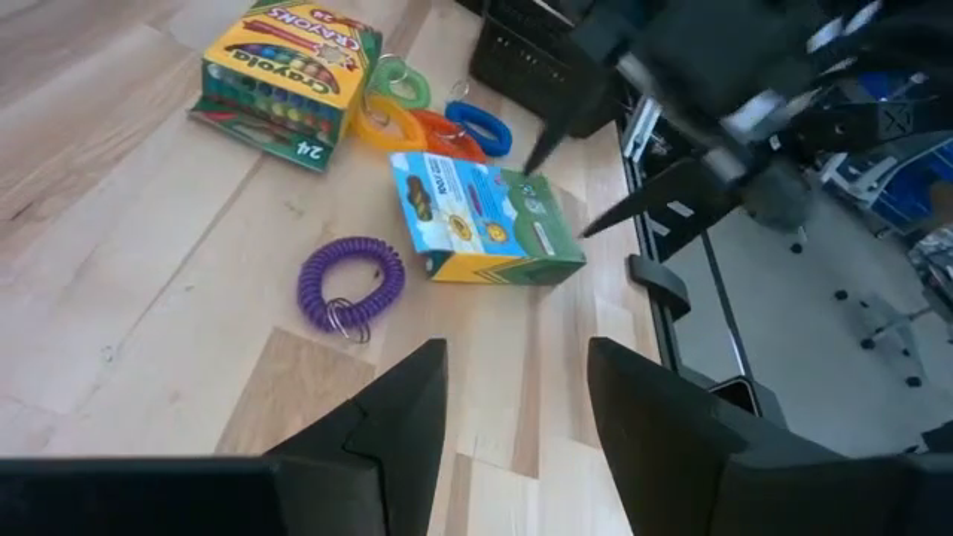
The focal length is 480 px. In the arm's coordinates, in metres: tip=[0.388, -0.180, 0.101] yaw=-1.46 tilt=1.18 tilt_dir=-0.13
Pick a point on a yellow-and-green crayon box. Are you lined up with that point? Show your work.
Yellow-and-green crayon box: pixel (289, 61)
Going straight down, the gripper lands at: (359, 500)
Offset right in the picture ≈ -0.089 m
Offset up in the picture ≈ 0.191 m
Picture right, in the arm's axes = (cos(yaw), sin(yaw)) = (cos(-1.46), sin(-1.46)) = (0.111, -0.994)
Picture up, in the arm's axes = (-sin(yaw), cos(yaw)) = (0.994, 0.111)
Move = offset right * picture right + offset up * picture up = -0.089 * (0.111, -0.994) + 0.191 * (0.994, 0.111) = (0.180, 0.110) m
Target = tip + move = (0.388, -0.180) + (0.180, 0.110) = (0.568, -0.070) m
Length of the move = sqrt(0.180^2 + 0.110^2) = 0.211 m
Lined up (within 0.02 m)? 0.211 >= 0.02, so no
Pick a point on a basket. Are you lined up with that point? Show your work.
Basket: pixel (517, 61)
Going straight down, the gripper lands at: (359, 500)
Offset right in the picture ≈ 0.058 m
Offset up in the picture ≈ 0.354 m
Picture right, in the arm's axes = (cos(yaw), sin(yaw)) = (cos(-1.46), sin(-1.46)) = (0.111, -0.994)
Picture up, in the arm's axes = (-sin(yaw), cos(yaw)) = (0.994, 0.111)
Move = offset right * picture right + offset up * picture up = 0.058 * (0.111, -0.994) + 0.354 * (0.994, 0.111) = (0.358, -0.018) m
Target = tip + move = (0.388, -0.180) + (0.358, -0.018) = (0.746, -0.198) m
Length of the move = sqrt(0.358^2 + (-0.018)^2) = 0.358 m
Lined up (within 0.02 m)? 0.358 >= 0.02, so no
